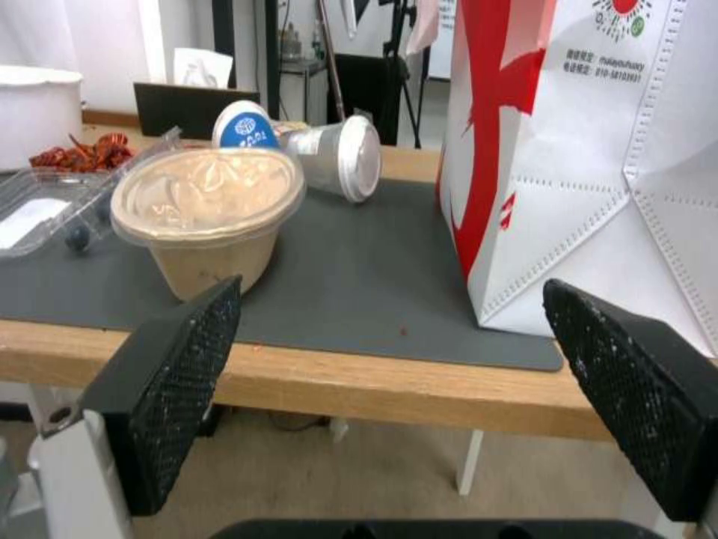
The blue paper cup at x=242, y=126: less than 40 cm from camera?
No
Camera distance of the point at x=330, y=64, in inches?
99.8
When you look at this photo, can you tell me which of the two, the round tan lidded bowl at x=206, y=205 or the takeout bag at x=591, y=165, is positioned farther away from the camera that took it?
round tan lidded bowl
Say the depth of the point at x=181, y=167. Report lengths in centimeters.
35.8
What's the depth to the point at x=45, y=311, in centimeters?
27.8
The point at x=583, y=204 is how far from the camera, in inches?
9.8
